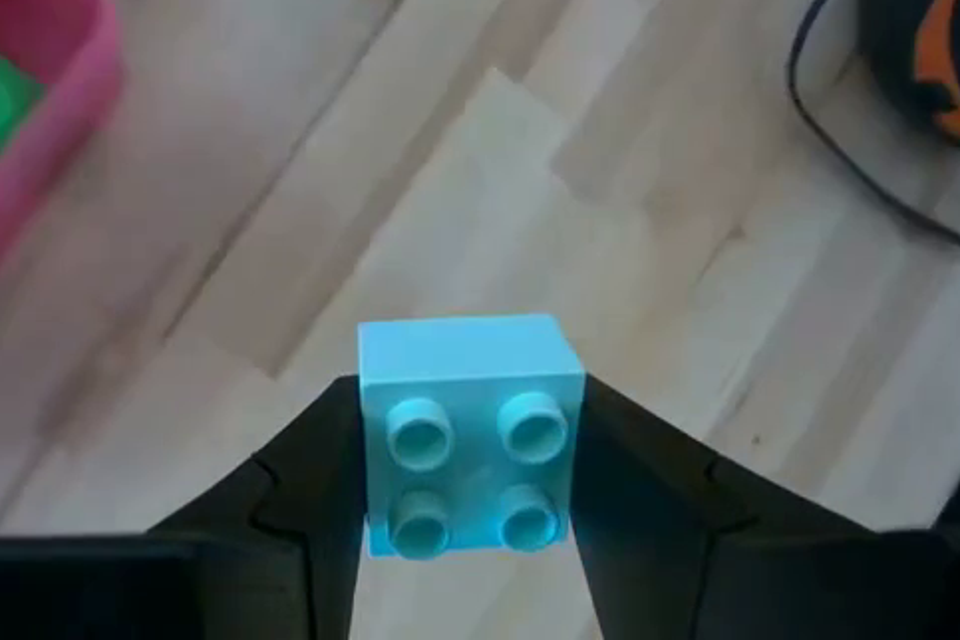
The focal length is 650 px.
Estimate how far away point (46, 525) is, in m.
0.240
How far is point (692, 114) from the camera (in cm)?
28.6
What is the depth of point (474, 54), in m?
0.264
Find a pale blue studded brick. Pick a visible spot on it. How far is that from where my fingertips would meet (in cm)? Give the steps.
Where the fingertips would meet: at (466, 400), depth ≈ 11.0 cm
Pale blue studded brick: at (474, 380), depth ≈ 8.9 cm
Ahead = object depth - fingertip depth = 8.9 - 11.0 = -2.1 cm
Right of the fingertips ≈ -0.1 cm
Down from the fingertips ≈ -0.6 cm
Straight-line distance = √(ahead² + right² + down²) = √((-2.1)² + (-0.1)² + (-0.6)²) = 2.2 cm
